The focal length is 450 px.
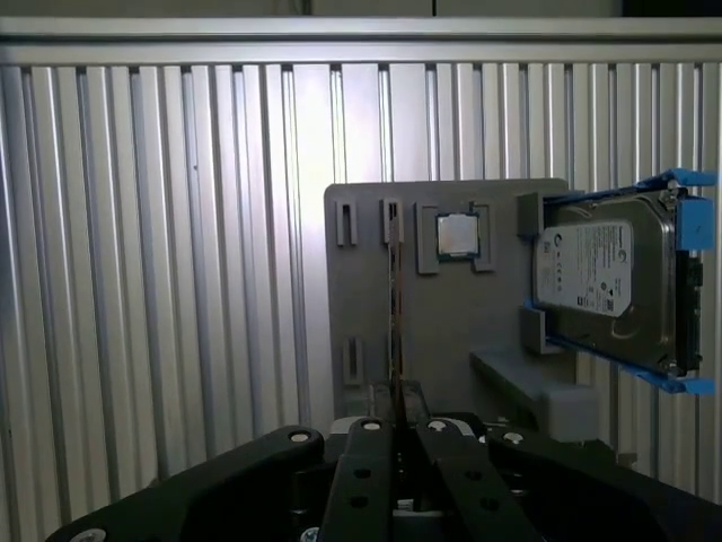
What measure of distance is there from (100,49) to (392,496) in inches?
15.40

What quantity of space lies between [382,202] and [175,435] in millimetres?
254

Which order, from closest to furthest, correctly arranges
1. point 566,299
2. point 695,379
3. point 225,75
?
1. point 695,379
2. point 566,299
3. point 225,75

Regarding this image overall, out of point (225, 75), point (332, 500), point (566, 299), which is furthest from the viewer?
point (225, 75)

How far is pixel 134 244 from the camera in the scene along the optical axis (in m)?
0.352

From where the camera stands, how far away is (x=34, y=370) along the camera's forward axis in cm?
35.3

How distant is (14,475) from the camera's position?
357 millimetres

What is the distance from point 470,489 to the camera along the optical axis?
0.282ft

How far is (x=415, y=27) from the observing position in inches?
13.94

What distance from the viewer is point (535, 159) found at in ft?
1.216

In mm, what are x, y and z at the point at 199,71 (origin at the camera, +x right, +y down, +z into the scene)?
(-128, -160, 347)

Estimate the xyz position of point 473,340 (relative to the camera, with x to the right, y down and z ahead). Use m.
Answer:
(0.092, 0.053, 0.368)

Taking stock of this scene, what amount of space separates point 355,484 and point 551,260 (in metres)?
0.286

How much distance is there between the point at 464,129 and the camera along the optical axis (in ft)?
1.196

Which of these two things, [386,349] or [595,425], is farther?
[386,349]

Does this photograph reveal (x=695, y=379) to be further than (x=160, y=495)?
Yes

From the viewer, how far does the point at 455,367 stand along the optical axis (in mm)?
368

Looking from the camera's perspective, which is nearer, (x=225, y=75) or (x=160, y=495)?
(x=160, y=495)

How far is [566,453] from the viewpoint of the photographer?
109 mm

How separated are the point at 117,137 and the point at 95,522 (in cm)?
33.8

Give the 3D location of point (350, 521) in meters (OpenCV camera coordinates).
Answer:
(-0.002, 0.043, 0.077)

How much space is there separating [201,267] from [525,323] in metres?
0.264

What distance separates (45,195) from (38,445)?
7.90 inches
